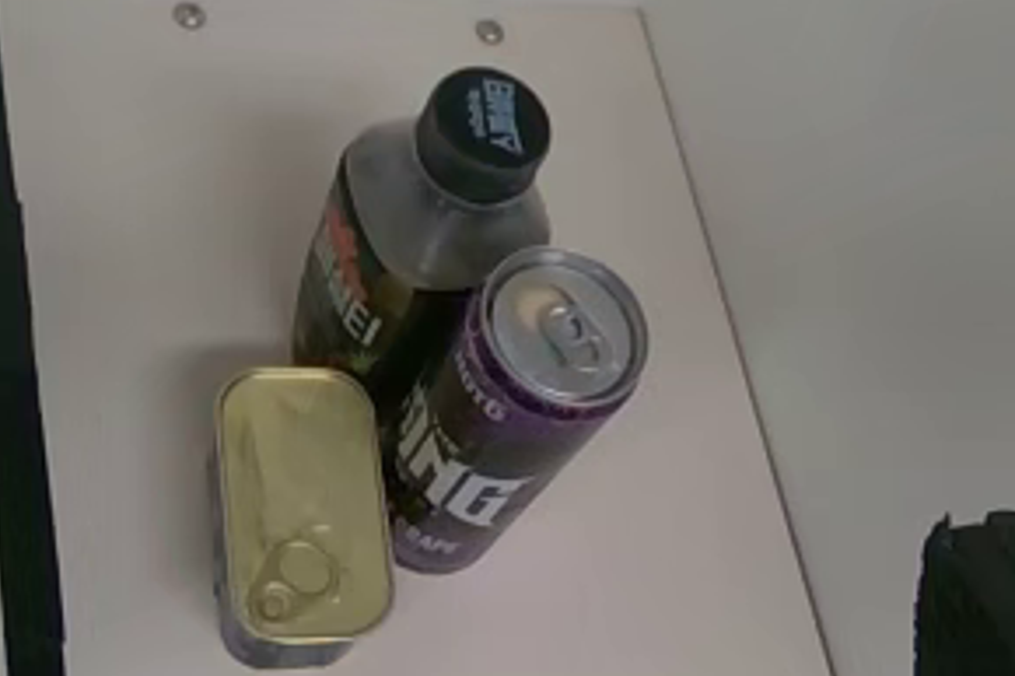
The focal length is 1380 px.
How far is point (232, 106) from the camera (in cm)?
58.5
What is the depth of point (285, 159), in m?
0.584
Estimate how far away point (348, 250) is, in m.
0.456
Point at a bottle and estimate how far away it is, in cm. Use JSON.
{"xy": [435, 204], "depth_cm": 43.2}
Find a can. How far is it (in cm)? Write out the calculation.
Location: (544, 355)
Edges: (443, 359), (562, 468)
Size in the image = sqrt((562 - 443)**2 + (468 - 359)**2) = 161 px
Real size ~ 5.1 cm
Distance from the camera = focal length * real size / size in the image = 1380 * 5.1 / 161 = 43.7 cm
